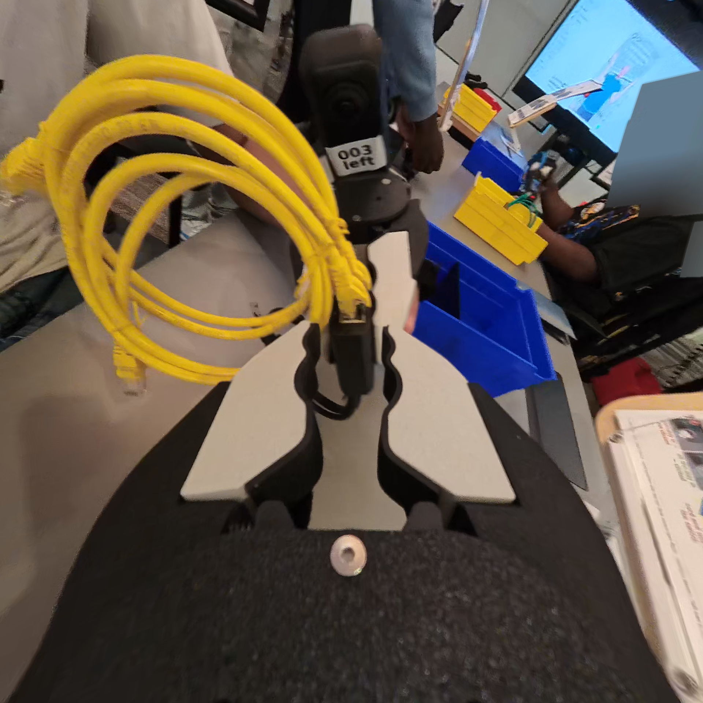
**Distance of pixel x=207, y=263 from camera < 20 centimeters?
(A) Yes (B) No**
B

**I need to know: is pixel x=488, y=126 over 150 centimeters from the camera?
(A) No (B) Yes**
B

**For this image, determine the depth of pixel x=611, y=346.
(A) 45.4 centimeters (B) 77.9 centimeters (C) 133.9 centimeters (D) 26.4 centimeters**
C

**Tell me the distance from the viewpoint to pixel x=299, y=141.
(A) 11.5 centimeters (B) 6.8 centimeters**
A

